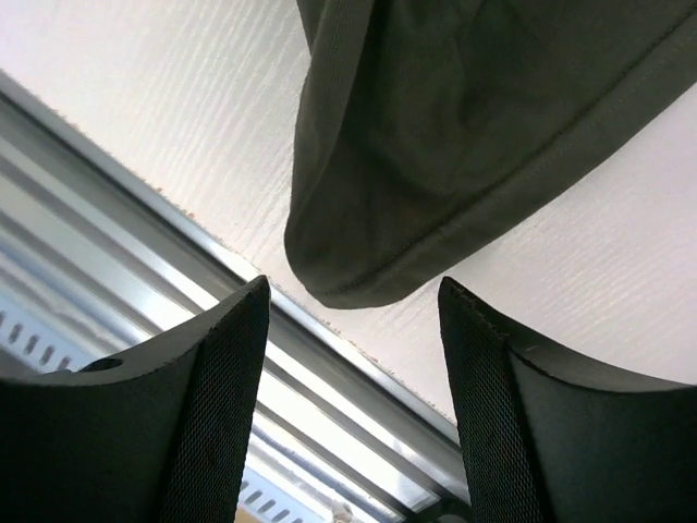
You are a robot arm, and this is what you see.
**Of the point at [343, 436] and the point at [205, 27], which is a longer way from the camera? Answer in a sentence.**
Looking at the point at [343, 436] and the point at [205, 27], the one further back is the point at [343, 436].

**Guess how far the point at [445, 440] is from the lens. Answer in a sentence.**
Relative to the camera, the point at [445, 440] sits at a depth of 25.5 cm.

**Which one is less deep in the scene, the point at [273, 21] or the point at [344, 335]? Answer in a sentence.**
Of the point at [273, 21] and the point at [344, 335], the lower depth value goes to the point at [273, 21].

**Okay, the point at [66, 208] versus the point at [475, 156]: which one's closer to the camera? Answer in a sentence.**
In this photo, of the point at [66, 208] and the point at [475, 156], the one closer to the camera is the point at [475, 156].

